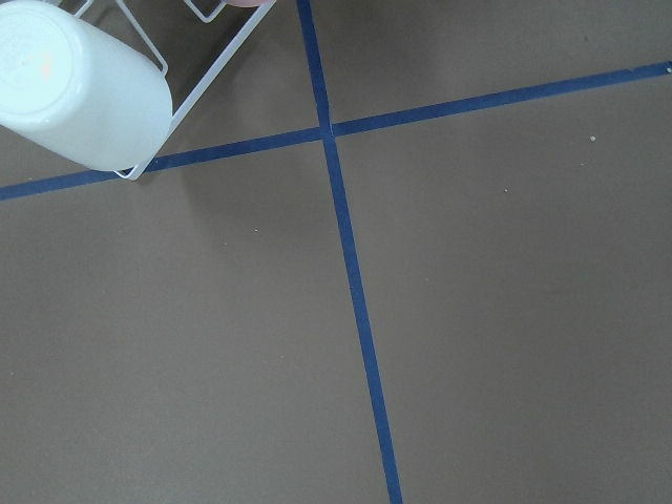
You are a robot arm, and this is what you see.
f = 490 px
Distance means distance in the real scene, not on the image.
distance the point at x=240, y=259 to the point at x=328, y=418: 14 centimetres
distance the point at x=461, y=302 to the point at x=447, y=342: 3 centimetres
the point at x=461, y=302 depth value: 38 centimetres
